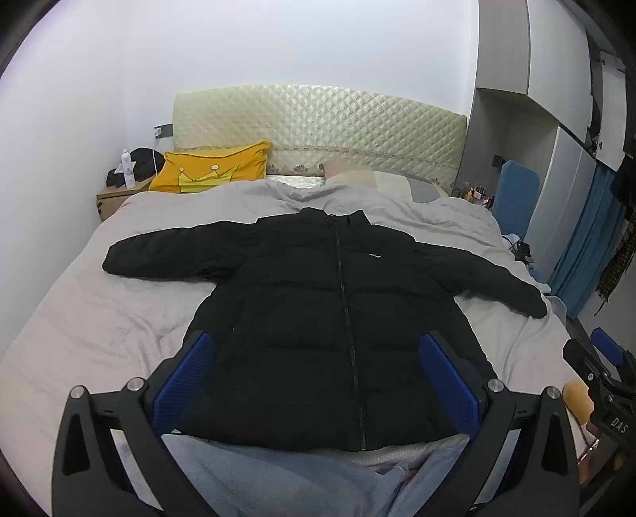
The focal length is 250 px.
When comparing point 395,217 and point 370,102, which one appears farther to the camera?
point 370,102

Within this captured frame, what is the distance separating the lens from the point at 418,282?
552mm

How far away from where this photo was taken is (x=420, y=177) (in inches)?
51.32

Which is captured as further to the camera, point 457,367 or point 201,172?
point 201,172

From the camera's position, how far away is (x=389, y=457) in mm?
270

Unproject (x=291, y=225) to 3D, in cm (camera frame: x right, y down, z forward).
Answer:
(-6.6, -10.1, 69.0)

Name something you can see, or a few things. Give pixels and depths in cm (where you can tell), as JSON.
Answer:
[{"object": "yellow pillow", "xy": [211, 167], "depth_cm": 109.8}, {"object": "grey bedcover", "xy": [88, 318]}, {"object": "nightstand", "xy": [115, 195], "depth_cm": 100.6}, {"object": "quilted cream headboard", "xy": [318, 123], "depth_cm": 116.3}, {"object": "black puffer jacket", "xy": [322, 302], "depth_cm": 47.1}]

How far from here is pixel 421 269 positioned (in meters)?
0.599

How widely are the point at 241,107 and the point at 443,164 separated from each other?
120.8cm

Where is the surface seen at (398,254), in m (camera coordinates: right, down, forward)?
(0.229, -0.017, 0.648)

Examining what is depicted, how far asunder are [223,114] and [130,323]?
45.71 inches

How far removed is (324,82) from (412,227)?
931mm

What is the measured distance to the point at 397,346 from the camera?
0.383 metres

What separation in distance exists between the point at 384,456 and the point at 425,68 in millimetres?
1678

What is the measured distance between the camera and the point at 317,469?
24.3 cm

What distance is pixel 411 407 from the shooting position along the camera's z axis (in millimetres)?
283

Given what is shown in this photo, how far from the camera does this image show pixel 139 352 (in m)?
0.361

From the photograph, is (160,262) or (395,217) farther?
(395,217)
